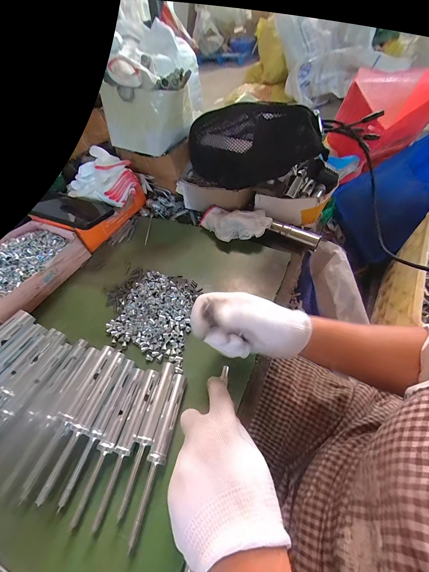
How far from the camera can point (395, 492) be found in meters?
0.169

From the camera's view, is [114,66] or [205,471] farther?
[114,66]

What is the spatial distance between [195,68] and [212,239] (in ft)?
5.611

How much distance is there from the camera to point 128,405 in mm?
267

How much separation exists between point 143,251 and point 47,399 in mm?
271

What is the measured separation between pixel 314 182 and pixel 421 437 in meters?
0.422

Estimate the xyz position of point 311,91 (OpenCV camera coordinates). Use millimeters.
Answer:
(633, -1277, 1492)

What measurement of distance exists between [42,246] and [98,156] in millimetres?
221

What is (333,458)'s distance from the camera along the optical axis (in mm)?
298

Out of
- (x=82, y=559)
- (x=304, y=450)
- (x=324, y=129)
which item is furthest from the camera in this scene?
(x=324, y=129)

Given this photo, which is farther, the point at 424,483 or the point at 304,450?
the point at 304,450

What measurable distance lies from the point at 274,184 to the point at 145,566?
533 millimetres

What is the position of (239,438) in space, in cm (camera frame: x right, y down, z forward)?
(2.2, 13.4, 20.1)

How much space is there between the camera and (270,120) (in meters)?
0.403

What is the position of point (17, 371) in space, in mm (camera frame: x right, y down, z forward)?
(-248, 108, 287)

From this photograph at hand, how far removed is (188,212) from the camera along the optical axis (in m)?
0.508

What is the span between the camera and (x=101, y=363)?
0.937 ft

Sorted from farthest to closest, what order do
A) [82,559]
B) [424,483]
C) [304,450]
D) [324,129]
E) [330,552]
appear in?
1. [324,129]
2. [304,450]
3. [330,552]
4. [82,559]
5. [424,483]

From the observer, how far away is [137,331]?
33.3 cm

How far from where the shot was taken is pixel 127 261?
42.5 centimetres

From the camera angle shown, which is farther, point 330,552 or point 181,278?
point 181,278

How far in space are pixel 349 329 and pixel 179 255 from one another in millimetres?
292

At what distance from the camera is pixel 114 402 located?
27.2 cm
